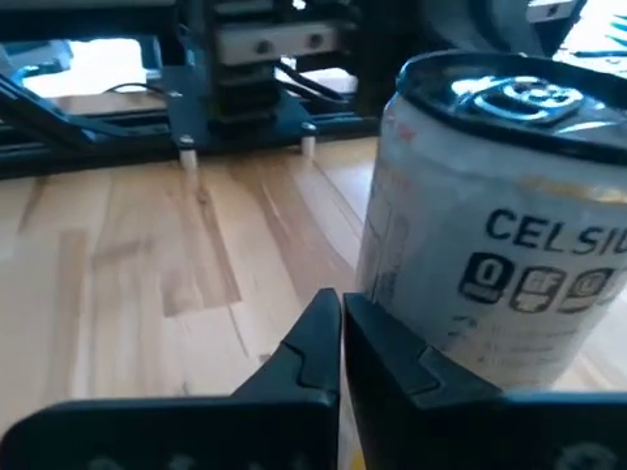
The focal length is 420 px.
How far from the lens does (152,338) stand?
0.725 ft

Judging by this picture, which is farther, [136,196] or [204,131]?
[204,131]

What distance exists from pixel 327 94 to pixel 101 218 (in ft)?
0.801

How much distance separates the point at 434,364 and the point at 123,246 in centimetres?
25.7

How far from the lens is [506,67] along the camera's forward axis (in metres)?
0.116

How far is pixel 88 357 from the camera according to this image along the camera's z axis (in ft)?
0.689

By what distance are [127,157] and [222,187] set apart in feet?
0.299

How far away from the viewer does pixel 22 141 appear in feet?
1.151

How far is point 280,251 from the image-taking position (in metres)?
0.282

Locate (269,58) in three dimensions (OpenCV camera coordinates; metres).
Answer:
(-0.015, -0.062, 0.150)

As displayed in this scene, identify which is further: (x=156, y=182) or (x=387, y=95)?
(x=156, y=182)

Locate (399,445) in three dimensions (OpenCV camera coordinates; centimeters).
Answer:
(1.3, 3.1, 6.3)

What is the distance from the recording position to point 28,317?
0.227m

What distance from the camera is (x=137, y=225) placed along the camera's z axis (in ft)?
0.976

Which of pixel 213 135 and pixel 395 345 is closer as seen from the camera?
pixel 395 345

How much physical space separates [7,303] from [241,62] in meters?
0.197

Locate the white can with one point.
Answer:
(524, 248)

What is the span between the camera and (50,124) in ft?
1.058
